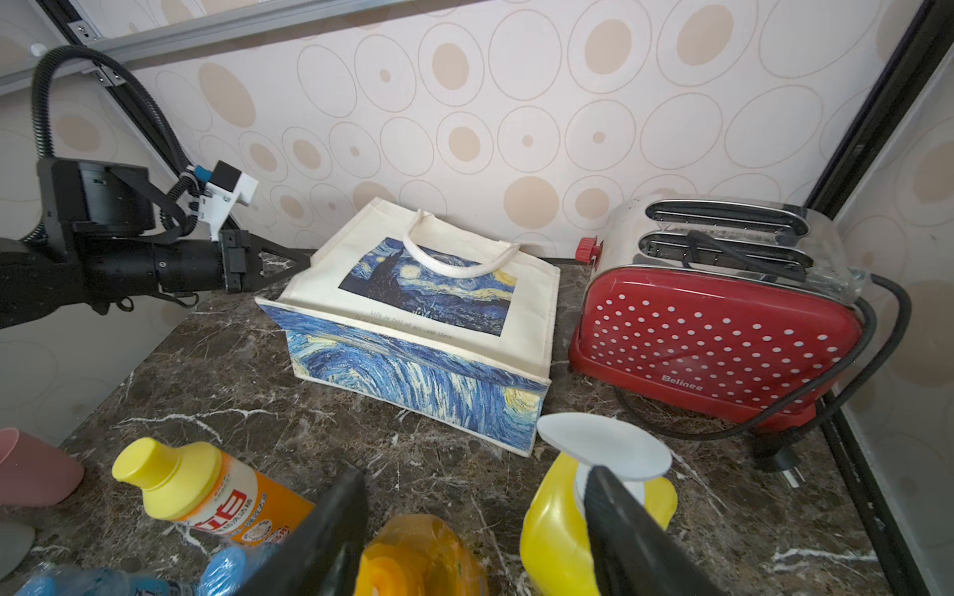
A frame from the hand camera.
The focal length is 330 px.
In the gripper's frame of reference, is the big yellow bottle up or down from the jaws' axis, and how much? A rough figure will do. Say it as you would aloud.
Four inches down.

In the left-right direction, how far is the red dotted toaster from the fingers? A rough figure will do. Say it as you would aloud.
Nine inches right.

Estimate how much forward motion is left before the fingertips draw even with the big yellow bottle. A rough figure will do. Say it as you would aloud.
Two inches.

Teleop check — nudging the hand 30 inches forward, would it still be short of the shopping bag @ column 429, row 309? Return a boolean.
False

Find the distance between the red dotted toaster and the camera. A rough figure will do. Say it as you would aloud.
Thirteen inches.

